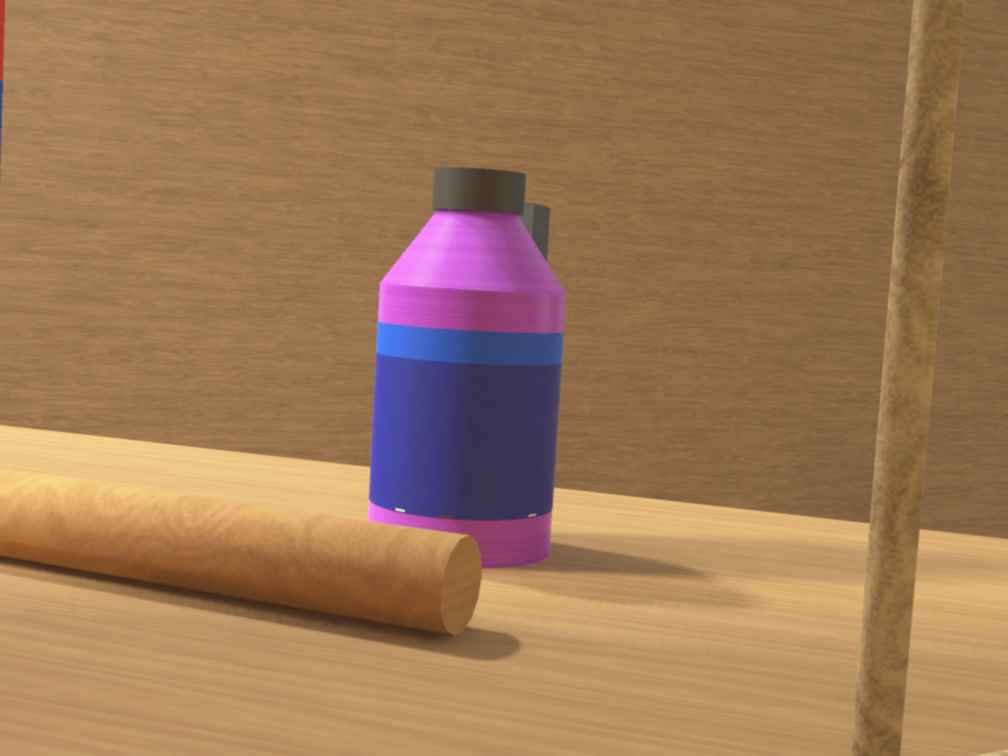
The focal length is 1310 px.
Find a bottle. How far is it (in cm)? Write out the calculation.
Location: (470, 374)
Edges: (376, 361), (560, 373)
Apparent size = √((560 - 376)² + (373 - 361)²) = 184 px
Actual size ≈ 5.8 cm
Distance = focal length · actual size / apparent size = 1310 · 5.8 / 184 = 41.3 cm
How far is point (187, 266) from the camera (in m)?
3.633
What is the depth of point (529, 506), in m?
0.412
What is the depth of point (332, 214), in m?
3.759
